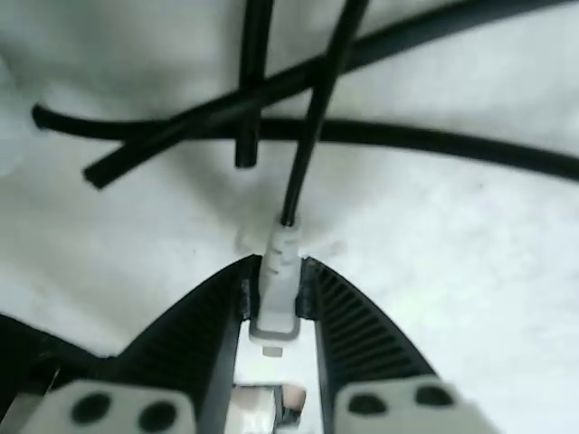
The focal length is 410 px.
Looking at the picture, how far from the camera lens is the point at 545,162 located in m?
0.090

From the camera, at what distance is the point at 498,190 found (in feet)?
0.332

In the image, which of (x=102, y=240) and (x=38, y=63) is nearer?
(x=38, y=63)

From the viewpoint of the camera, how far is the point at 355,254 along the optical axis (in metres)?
0.129

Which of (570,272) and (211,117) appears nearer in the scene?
(211,117)

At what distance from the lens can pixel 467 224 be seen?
11.0 cm

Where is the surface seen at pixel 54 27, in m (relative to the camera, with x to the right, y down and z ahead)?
(-0.050, -0.040, 0.090)

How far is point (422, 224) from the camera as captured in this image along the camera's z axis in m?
0.113

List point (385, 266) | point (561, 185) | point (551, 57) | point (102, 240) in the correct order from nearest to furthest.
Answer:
point (551, 57) → point (561, 185) → point (385, 266) → point (102, 240)

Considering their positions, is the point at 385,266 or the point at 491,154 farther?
the point at 385,266

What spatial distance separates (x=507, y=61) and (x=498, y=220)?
0.045 m

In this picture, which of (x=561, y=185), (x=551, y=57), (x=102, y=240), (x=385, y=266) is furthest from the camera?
(x=102, y=240)

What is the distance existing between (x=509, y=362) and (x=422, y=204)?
0.094 metres

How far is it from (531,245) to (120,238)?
0.432ft

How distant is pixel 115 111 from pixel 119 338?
0.164m

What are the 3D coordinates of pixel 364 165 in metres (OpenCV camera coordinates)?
(0.020, -0.012, 0.104)

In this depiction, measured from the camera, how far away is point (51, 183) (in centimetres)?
13.3

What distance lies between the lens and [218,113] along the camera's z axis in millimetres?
90

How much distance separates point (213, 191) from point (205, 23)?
5.0 centimetres

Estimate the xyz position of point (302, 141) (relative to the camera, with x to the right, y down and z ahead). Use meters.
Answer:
(0.004, -0.017, 0.098)

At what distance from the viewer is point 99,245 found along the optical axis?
15.6cm

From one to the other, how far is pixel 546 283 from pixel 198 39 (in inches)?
4.60

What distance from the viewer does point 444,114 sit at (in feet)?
0.286
